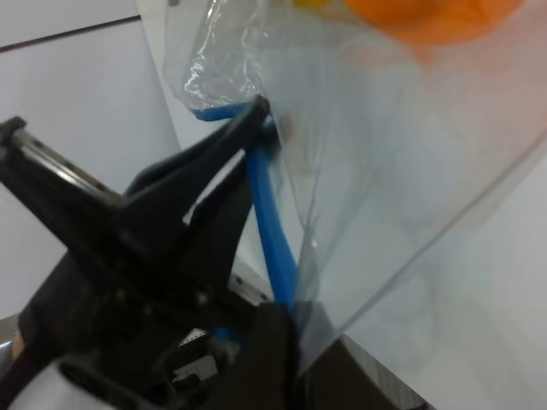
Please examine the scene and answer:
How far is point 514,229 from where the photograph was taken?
8.48 inches

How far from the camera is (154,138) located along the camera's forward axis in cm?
77.4

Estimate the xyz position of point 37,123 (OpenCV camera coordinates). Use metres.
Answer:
(-0.317, -0.115, 0.703)

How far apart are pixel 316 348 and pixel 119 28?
68.8 centimetres

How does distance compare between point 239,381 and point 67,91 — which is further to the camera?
point 67,91

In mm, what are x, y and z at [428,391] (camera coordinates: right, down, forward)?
(95, 111, 315)

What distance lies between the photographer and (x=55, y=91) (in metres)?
0.694

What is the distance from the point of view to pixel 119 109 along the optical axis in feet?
2.413

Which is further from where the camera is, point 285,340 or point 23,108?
point 23,108

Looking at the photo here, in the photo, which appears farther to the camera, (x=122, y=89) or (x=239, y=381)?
(x=122, y=89)

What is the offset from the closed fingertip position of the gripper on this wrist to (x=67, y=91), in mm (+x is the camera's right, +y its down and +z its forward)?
(-280, -188, 580)

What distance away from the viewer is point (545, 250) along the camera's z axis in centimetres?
20.7

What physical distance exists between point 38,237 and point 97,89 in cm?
24.3

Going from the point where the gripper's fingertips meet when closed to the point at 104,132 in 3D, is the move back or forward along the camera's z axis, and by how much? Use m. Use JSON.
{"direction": "forward", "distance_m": 0.622}

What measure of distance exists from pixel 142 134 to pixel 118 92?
0.069 metres

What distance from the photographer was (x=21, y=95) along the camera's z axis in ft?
2.238

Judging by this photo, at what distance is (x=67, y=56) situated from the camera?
68.3 centimetres

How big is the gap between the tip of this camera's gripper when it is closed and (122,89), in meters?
0.671

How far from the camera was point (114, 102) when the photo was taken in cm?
72.9

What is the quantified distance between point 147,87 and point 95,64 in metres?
0.074

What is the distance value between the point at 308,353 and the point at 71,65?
2.259ft

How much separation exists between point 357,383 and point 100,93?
2.316ft

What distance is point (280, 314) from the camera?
0.107 meters

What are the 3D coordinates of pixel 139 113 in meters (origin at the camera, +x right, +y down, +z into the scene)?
(-0.191, -0.138, 0.749)
